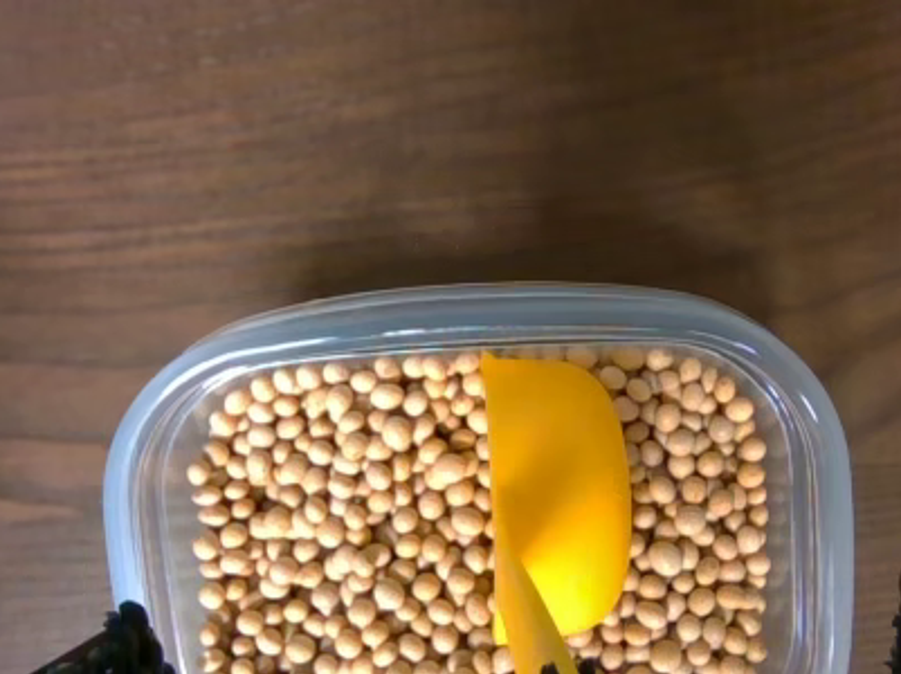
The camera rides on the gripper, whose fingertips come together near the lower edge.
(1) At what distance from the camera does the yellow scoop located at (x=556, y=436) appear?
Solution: ~15.0 cm
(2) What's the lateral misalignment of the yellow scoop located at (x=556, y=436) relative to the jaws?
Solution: right 1.0 cm
